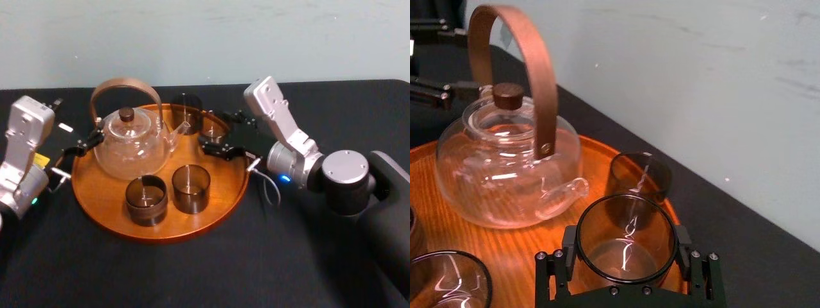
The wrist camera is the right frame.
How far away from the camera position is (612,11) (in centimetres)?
41.3

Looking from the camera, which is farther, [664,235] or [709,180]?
[709,180]

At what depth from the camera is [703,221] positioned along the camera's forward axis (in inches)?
12.18

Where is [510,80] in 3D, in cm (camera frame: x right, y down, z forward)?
(-22.8, -16.6, 53.9)

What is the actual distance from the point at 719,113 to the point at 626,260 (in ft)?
0.810

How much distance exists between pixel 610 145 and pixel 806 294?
30.0 cm

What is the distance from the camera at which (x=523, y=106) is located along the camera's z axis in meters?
0.244

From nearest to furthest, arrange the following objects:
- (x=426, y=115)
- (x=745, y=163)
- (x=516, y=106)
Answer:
(x=516, y=106), (x=745, y=163), (x=426, y=115)

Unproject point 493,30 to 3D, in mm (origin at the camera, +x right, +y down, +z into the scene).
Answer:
(-348, -361, 709)

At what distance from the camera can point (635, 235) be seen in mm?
199

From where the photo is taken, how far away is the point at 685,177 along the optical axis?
1.230ft

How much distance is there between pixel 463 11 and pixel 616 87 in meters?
0.695

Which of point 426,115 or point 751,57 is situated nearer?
point 751,57

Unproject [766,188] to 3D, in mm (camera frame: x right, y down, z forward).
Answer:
(199, 40, 332)

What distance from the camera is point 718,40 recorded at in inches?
12.36

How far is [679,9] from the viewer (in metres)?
0.335

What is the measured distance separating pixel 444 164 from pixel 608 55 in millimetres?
324

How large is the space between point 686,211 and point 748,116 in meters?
0.145

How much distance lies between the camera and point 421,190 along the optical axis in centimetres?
26.7

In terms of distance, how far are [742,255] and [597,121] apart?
311mm

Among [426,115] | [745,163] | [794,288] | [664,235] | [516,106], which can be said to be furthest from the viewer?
[426,115]

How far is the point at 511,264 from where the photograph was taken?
0.728ft

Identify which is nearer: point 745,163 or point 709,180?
point 745,163
